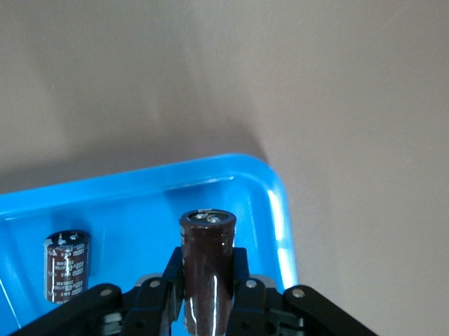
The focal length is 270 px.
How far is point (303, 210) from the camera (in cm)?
21.8
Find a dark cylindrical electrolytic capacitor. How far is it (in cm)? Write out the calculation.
Pixel: (206, 229)
Edge pixels: (184, 272), (232, 272)
Apparent size = 232 - 184 = 48 px
Real size ~ 2.4 cm
Distance from the camera = focal length * real size / apparent size = 270 * 2.4 / 48 = 13.5 cm
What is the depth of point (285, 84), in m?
0.196
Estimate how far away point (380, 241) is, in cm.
22.6
